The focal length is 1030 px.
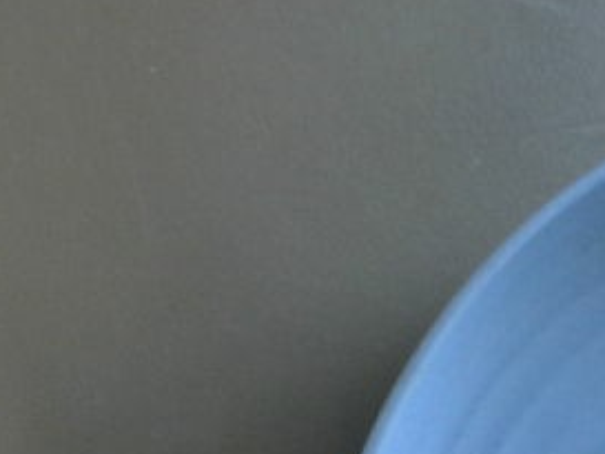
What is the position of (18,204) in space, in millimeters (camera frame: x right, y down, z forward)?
(-52, -4, 185)

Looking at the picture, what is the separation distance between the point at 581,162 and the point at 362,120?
1.81 inches

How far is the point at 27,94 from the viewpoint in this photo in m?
0.188

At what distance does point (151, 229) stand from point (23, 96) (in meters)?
0.034

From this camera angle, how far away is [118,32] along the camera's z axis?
7.65 inches

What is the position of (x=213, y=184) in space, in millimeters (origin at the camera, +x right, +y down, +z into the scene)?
(-17, -8, 194)

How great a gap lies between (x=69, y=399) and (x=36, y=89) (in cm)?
5.8

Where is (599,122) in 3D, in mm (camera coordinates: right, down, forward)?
(60, -21, 214)

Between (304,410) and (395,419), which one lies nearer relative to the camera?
(395,419)

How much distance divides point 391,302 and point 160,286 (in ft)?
0.145

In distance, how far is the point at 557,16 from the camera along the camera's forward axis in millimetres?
216

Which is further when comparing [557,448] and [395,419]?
[557,448]

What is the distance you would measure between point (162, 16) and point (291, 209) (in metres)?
0.045

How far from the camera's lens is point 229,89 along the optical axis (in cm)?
19.7

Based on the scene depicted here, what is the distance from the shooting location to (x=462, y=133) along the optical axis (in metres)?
0.207

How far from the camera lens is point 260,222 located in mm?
194

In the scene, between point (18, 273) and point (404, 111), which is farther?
point (404, 111)

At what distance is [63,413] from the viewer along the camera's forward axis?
181 mm

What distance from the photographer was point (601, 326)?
19.5 centimetres

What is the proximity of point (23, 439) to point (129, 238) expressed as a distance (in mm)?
40

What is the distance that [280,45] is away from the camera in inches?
7.92
